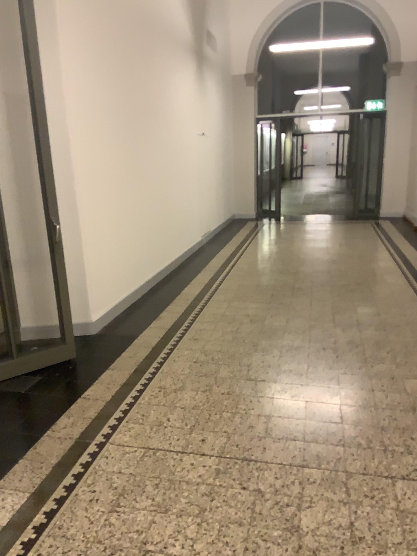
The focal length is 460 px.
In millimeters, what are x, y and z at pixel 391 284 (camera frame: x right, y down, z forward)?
(1966, 135, 4906)

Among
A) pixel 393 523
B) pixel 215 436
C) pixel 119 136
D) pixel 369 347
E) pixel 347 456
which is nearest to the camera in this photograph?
pixel 393 523

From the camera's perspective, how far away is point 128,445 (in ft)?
7.87

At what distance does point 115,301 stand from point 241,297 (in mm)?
1267

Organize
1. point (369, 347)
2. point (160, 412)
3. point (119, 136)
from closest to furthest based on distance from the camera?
point (160, 412) → point (369, 347) → point (119, 136)

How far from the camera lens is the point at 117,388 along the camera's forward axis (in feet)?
9.82

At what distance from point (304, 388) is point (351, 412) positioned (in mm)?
364

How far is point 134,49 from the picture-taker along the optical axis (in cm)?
468

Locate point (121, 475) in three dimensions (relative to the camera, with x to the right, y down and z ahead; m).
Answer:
(-0.41, 0.97, 2.17)

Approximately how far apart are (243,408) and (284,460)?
52 centimetres

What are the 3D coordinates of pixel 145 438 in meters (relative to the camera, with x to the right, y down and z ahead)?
(-0.33, 0.89, 2.45)

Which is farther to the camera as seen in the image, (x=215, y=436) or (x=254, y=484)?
(x=215, y=436)

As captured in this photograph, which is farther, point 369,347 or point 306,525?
point 369,347

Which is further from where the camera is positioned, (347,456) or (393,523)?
(347,456)

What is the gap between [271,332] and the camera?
3.83 m

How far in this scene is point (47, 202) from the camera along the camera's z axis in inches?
123

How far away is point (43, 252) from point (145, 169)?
1.68m

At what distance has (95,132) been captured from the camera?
388cm

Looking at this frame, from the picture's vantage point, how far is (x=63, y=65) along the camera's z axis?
3377 millimetres

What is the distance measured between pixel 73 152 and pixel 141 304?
172cm

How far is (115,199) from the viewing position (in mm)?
4293

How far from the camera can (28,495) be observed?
2.06 meters

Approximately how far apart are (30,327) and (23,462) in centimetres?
170
